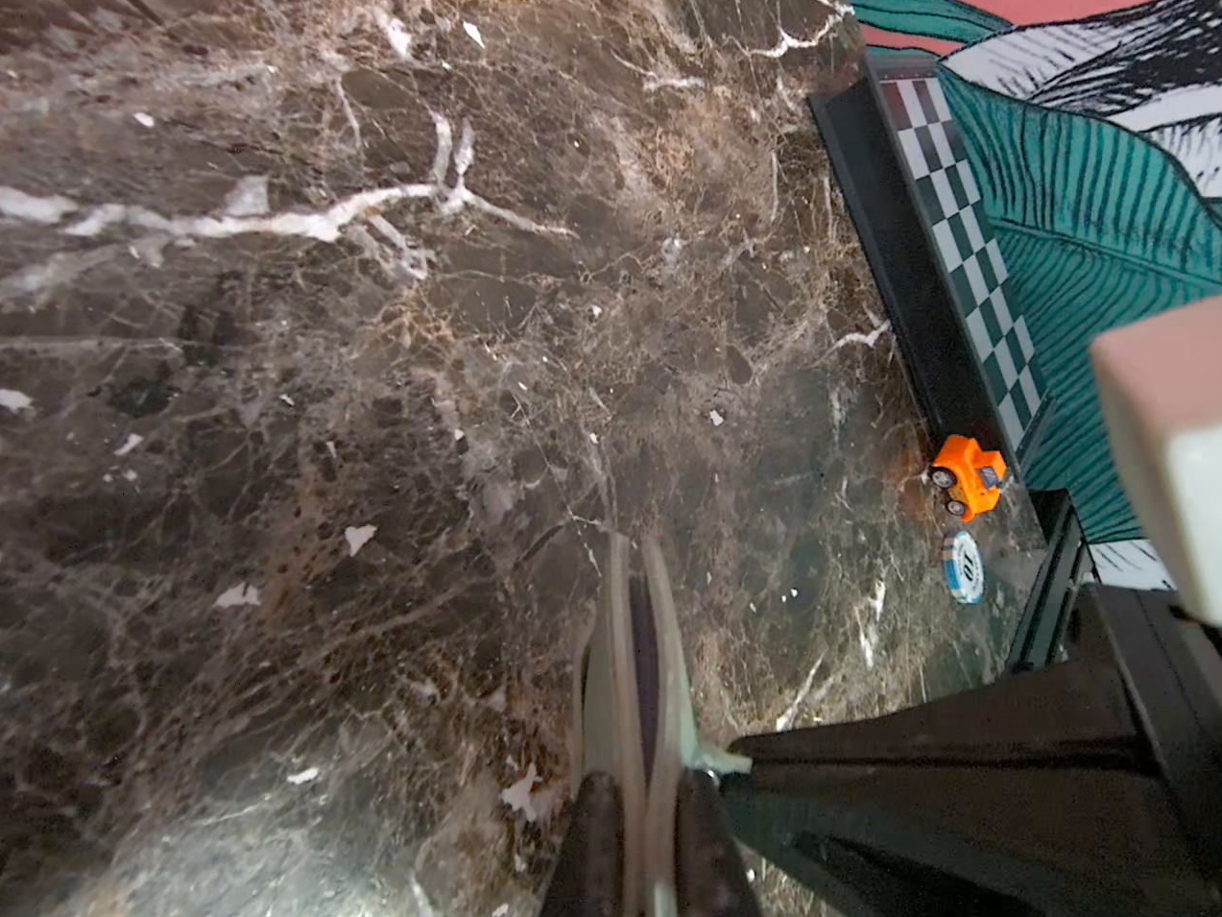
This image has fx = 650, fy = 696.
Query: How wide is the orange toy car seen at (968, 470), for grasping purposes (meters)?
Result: It measures about 0.042 meters.
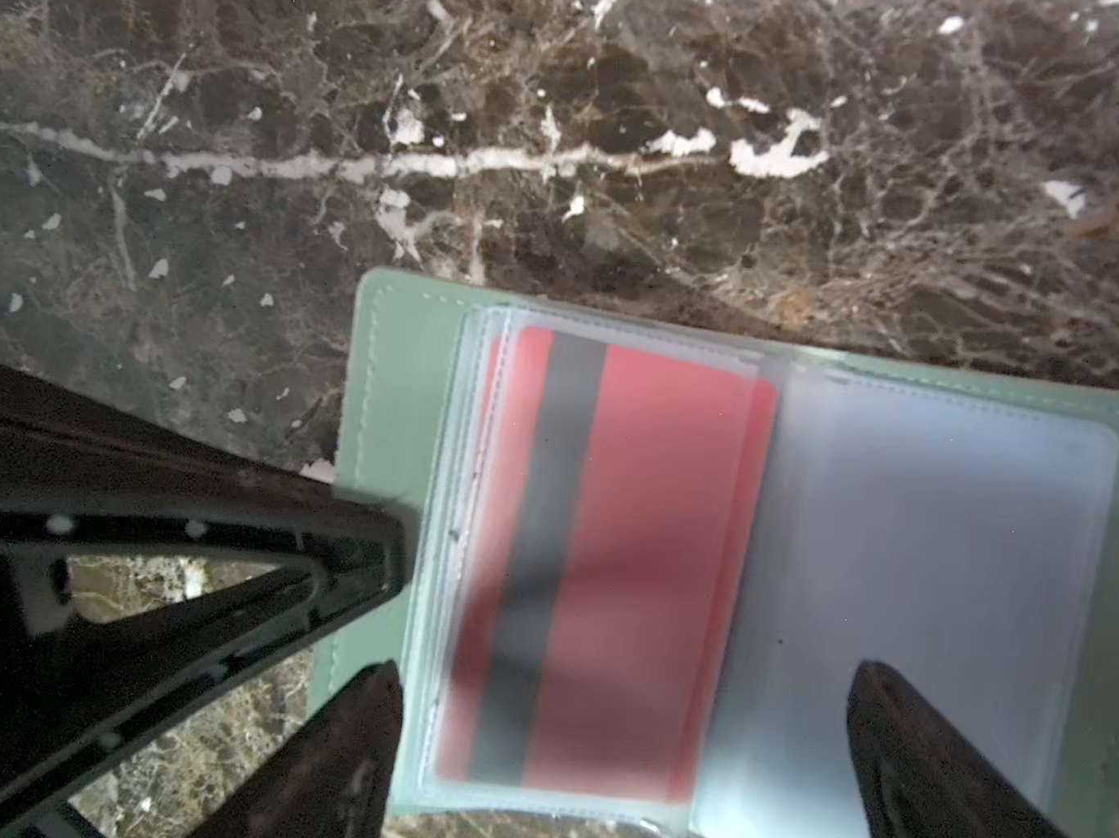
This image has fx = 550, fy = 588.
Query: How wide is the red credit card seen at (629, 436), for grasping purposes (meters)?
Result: It measures about 0.056 meters.
